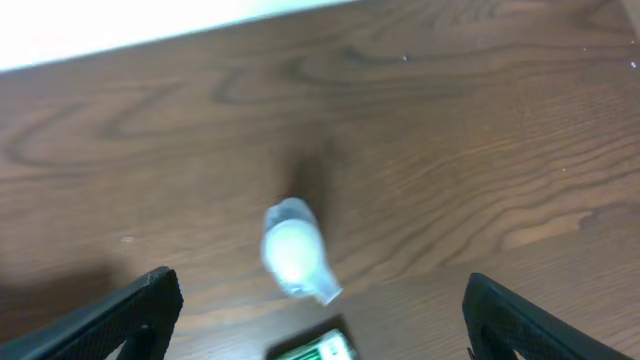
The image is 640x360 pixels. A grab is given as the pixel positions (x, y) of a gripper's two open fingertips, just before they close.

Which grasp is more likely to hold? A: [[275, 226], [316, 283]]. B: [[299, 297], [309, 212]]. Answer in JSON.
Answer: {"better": "B", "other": "finger_hits_object"}

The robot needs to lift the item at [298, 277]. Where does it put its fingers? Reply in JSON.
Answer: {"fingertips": [[258, 274], [335, 248]]}

